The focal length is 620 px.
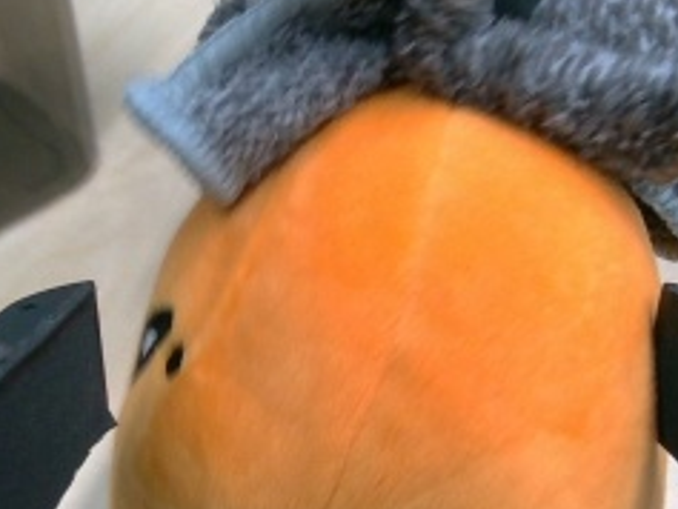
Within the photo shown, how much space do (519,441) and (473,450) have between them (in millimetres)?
14

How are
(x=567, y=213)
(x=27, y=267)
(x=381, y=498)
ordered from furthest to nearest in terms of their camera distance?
(x=27, y=267)
(x=567, y=213)
(x=381, y=498)

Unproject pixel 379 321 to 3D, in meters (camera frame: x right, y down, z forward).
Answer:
(0.005, 0.008, 0.074)

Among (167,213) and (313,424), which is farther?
(167,213)

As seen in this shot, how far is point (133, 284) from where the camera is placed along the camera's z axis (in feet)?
0.756

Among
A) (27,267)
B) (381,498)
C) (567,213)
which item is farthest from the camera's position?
(27,267)

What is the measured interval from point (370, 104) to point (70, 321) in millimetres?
57

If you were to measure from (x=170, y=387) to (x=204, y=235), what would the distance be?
0.024 meters

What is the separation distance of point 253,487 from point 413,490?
0.71 inches

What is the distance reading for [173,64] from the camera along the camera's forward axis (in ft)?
1.115

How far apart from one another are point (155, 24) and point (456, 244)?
13.46 inches

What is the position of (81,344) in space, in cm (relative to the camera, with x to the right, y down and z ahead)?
(-3.7, 1.3, 8.8)

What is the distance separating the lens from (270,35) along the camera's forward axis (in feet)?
0.328

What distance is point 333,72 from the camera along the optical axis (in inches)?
3.95

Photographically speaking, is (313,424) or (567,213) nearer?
(313,424)

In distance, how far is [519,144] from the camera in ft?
0.326

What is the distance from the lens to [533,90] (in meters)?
0.099

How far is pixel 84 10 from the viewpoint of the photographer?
1.249 feet

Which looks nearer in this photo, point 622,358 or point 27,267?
point 622,358

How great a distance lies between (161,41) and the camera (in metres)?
0.358

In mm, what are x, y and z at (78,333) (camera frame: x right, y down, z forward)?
(-37, 11, 87)

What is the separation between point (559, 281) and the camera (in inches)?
3.23

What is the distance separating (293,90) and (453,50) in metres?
0.026
